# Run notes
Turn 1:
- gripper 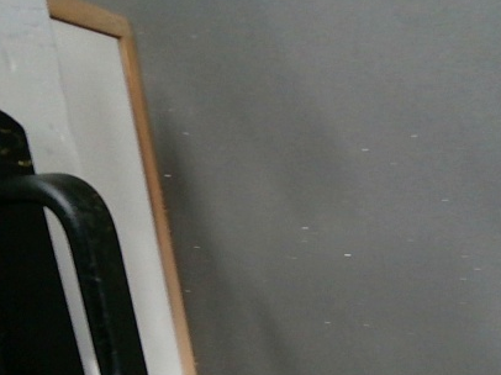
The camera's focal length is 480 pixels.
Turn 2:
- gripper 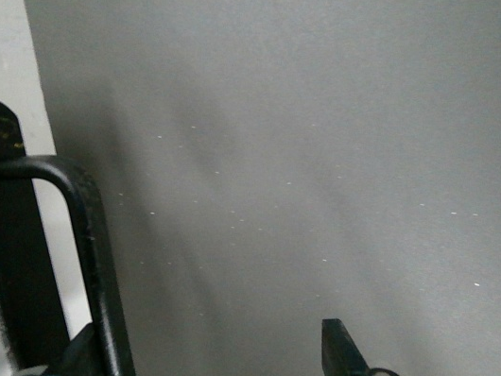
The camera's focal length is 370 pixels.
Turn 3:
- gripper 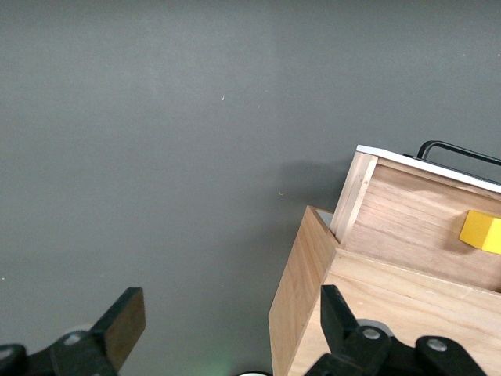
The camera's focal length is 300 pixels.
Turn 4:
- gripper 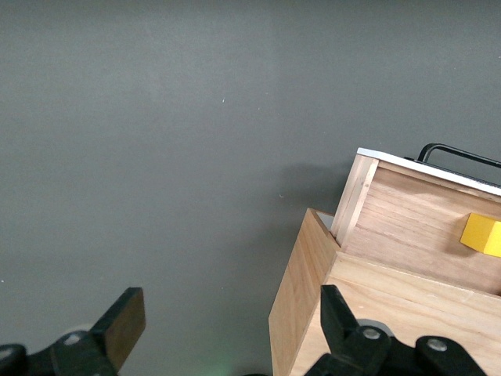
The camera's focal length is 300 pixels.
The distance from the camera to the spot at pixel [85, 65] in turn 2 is 0.270m.
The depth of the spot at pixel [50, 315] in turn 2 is 0.154m.
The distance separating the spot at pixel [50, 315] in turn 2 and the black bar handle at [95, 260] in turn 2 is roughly 0.054m.
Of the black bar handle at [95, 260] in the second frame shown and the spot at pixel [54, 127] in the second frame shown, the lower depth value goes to the black bar handle at [95, 260] in the second frame shown.
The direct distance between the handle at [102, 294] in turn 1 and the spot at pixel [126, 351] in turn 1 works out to 0.018m.
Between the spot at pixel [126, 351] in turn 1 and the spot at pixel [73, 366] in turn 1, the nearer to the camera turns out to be the spot at pixel [126, 351] in turn 1.
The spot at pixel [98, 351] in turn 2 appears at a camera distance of 0.135m.
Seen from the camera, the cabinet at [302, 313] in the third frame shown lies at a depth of 0.440m.
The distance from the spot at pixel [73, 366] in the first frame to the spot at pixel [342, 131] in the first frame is 0.174m.
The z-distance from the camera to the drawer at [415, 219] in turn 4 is 0.455m.
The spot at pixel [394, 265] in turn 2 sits 0.284m from the camera.
